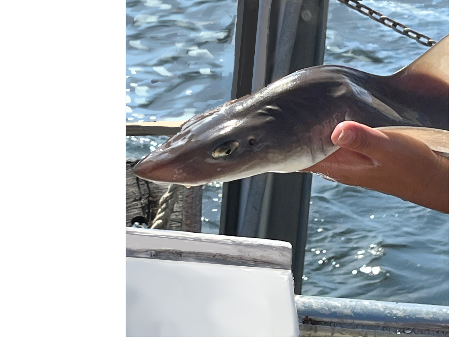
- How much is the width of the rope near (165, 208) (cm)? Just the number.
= 2.4
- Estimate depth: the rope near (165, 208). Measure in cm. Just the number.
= 126.0
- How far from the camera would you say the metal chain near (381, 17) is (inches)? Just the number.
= 51.9
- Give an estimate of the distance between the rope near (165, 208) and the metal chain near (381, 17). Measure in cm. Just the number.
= 49.0
